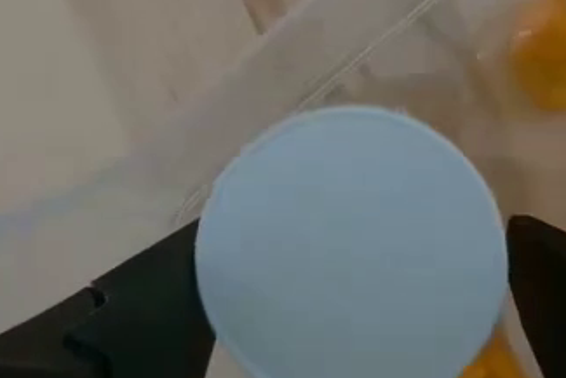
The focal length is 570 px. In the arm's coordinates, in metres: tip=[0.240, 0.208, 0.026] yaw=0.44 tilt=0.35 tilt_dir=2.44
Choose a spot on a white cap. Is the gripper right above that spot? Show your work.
White cap: pixel (352, 241)
Spot straight below the gripper: (375, 234)
Gap right in the image ~ -0.001 m
Gap up in the image ~ 0.004 m
Image right, in the arm's axes = (cos(yaw), sin(yaw)) = (cos(0.44), sin(0.44)) = (0.905, 0.426)
Image up, in the arm's axes = (-sin(yaw), cos(yaw)) = (-0.426, 0.905)
Move = gap right * image right + gap up * image up = -0.001 * (0.905, 0.426) + 0.004 * (-0.426, 0.905) = (-0.003, 0.003) m
Goal = tip + move = (0.240, 0.208) + (-0.003, 0.003) = (0.237, 0.211) m
Distance to move = sqrt((-0.003)**2 + 0.003**2) = 0.004 m
Lined up (within 0.02 m)? 0.004 < 0.02, so yes
